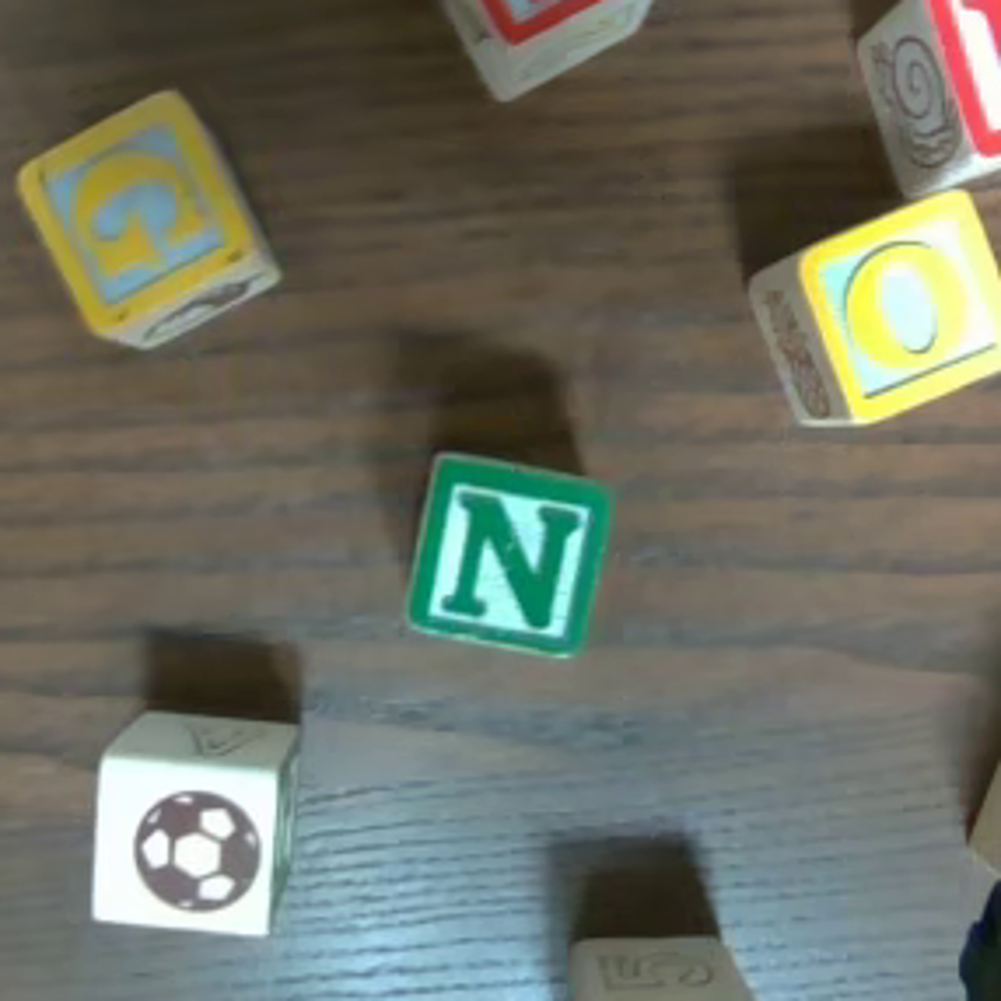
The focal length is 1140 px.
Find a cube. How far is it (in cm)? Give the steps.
Position in the image: (131, 194)
Opposite edges: (62, 270), (232, 180)
Size in pixels = √((232 − 62)² + (270 − 180)²) = 192 px
Physical size ≈ 3.1 cm
Distance = focal length × physical size / size in pixels = 1140 × 3.1 / 192 = 18.4 cm
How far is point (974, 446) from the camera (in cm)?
21.1
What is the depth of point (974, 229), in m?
0.177
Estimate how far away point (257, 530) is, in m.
0.216
